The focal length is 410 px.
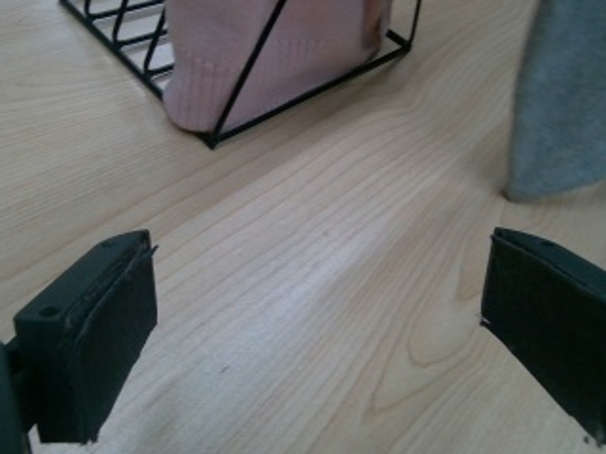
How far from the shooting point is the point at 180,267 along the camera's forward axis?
17.1 cm

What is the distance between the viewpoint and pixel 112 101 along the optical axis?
0.214 meters

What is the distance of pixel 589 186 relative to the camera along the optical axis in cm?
27.1

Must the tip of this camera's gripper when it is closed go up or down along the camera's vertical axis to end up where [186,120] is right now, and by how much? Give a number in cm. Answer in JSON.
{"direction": "up", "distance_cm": 6.2}

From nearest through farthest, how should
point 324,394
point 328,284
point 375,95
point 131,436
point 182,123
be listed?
point 131,436, point 324,394, point 328,284, point 182,123, point 375,95

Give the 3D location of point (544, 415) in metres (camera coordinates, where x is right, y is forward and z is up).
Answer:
(0.098, 0.174, -0.077)

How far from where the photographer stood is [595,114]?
0.218 meters

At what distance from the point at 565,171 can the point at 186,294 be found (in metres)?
0.214

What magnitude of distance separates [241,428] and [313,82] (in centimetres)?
19.3

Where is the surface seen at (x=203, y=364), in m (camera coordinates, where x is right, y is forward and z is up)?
(-0.037, 0.152, -0.051)

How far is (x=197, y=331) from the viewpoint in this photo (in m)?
0.158

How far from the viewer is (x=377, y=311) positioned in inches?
7.18

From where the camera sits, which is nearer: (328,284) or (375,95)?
(328,284)

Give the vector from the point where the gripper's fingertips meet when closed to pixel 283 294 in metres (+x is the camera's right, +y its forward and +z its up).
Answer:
(-0.011, 0.062, -0.021)

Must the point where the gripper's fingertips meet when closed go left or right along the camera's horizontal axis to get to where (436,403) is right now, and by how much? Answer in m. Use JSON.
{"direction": "right", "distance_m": 0.051}

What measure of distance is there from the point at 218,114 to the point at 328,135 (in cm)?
6.7

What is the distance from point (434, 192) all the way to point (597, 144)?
0.289 feet

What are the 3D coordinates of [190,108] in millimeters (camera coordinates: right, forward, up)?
(-56, 200, 59)

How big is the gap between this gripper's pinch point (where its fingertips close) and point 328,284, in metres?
0.073

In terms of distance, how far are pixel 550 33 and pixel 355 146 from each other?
10.3 centimetres

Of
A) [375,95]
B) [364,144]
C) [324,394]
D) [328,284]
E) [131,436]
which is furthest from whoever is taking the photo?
[375,95]

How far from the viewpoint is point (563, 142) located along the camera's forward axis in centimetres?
22.7

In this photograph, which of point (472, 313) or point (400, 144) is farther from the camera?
point (400, 144)

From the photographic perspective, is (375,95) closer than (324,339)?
No

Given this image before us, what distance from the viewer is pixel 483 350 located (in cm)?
18.4

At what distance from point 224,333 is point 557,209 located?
0.208m

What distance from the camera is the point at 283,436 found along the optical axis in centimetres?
14.5
